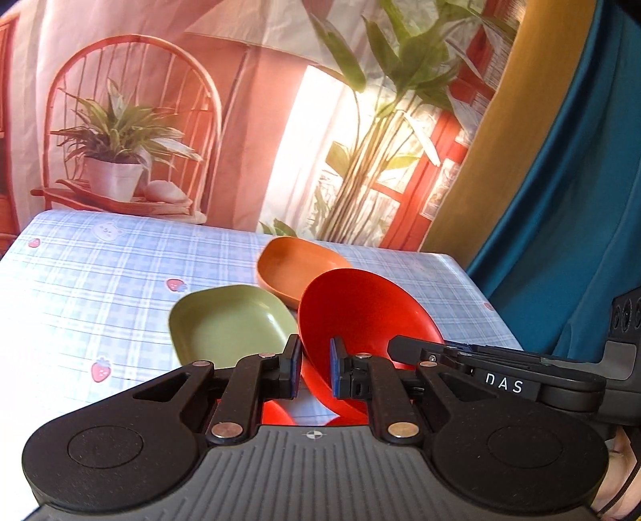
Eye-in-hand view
> When you look at this picture and think about how far things are from the camera, which would you say is nearer, point 229,26 or point 542,112?
(1) point 542,112 (2) point 229,26
2
> Is the distance from the camera to point 568,318 greater than the distance to point 508,396?
(1) Yes (2) No
1
> Is point 321,337 nearer to the point the photo was taken from than point 67,159?
(1) No (2) Yes
2
> Need depth of point 534,211 from the camera.
(1) 361mm (2) 647mm
2
> From point 542,112, how far is point 534,211?
(1) 286mm (2) 777mm (3) 1281mm (4) 471mm
1
> Can you measure point 67,159 to point 568,318?
(1) 2026mm (2) 560mm (3) 1065mm (4) 3855mm
3
